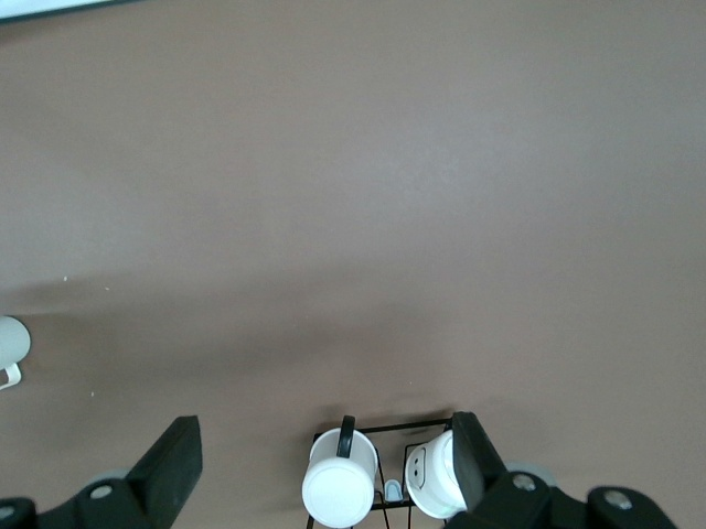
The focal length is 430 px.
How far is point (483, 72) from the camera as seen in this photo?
0.58m

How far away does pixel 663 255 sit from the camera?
0.60 metres

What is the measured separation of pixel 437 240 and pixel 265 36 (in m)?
0.37

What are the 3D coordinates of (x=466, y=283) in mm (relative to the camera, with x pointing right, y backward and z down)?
(160, -620, 25)

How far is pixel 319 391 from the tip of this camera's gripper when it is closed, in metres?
0.51

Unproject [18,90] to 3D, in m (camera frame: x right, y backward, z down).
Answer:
(-0.485, -0.608, -0.252)

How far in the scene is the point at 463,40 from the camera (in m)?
0.58

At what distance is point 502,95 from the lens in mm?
584

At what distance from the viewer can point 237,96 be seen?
1.962 ft

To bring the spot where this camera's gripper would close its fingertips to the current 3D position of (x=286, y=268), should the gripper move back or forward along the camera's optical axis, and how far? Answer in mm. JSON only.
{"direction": "forward", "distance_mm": 464}

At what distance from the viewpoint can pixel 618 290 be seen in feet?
2.01

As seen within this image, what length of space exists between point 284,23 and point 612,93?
460 millimetres

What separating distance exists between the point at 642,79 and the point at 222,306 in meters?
0.67

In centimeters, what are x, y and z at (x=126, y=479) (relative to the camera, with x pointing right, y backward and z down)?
(-6.2, -11.5, 5.8)

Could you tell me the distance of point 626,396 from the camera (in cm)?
63.1

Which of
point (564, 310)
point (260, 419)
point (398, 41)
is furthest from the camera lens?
point (260, 419)

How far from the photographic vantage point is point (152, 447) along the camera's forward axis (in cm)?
12.6

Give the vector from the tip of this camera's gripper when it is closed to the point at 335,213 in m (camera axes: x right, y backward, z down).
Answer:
(-0.018, -0.450, -0.136)

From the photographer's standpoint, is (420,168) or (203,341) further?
(203,341)

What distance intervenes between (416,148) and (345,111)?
0.364 ft

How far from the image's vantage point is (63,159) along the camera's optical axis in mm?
619

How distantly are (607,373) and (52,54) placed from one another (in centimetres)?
92.6

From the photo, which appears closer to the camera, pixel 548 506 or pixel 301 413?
pixel 548 506

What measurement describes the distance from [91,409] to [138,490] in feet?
2.24

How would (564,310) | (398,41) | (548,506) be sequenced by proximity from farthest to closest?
(564,310) → (398,41) → (548,506)

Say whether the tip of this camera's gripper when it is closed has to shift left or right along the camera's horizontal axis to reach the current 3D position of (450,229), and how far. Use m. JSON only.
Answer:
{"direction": "right", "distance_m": 0.146}
